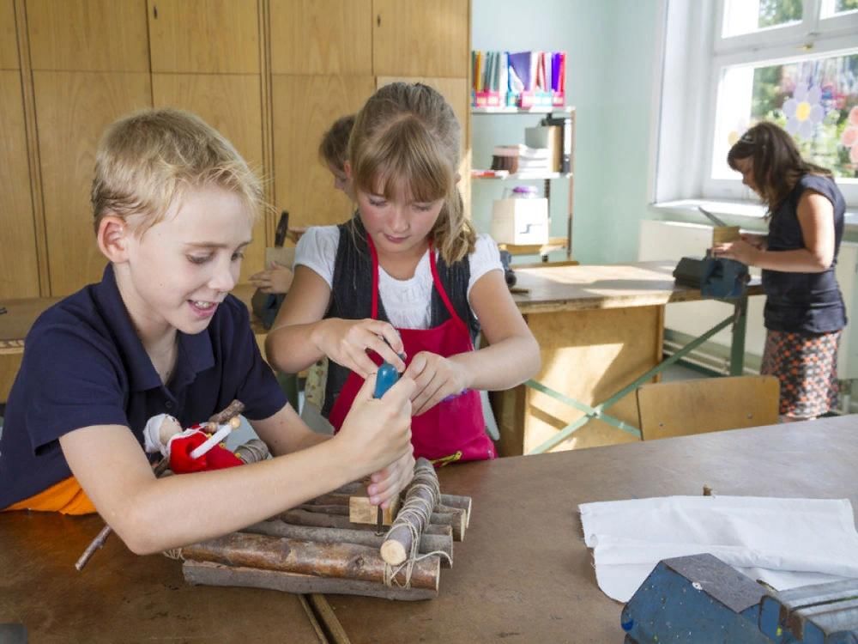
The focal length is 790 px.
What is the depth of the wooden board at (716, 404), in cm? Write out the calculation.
Endpoints: (638, 412), (779, 397)
Actual size ≈ 37.2 cm
Size in pixels = √((779 - 638)² + (412 - 397)²) = 142 px
Depth = focal length · actual size / size in pixels = 790 · 37.2 / 142 = 207.0 cm
